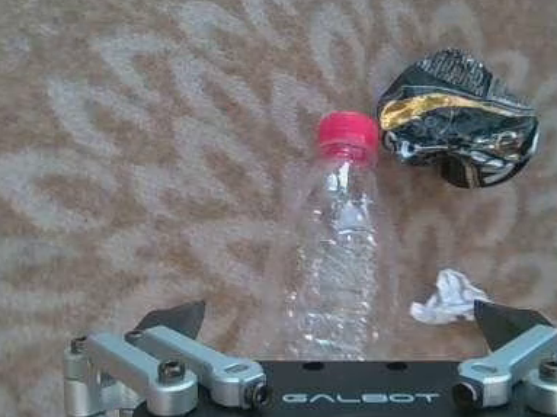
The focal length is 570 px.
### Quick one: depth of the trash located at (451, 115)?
13.4 inches.

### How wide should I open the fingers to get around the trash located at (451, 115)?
3.6 inches.

